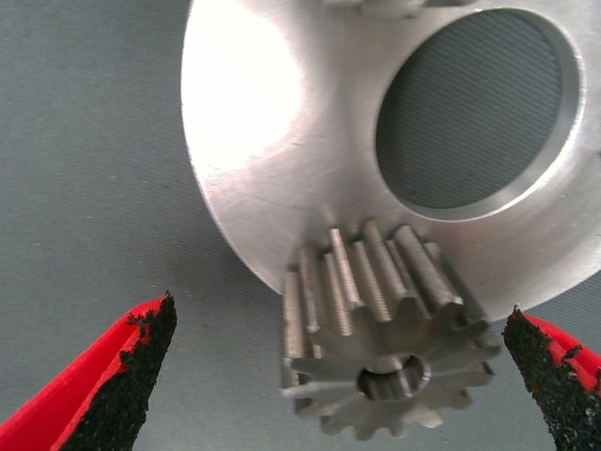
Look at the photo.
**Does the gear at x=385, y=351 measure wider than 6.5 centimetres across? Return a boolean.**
false

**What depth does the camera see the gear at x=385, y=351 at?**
7.8 centimetres

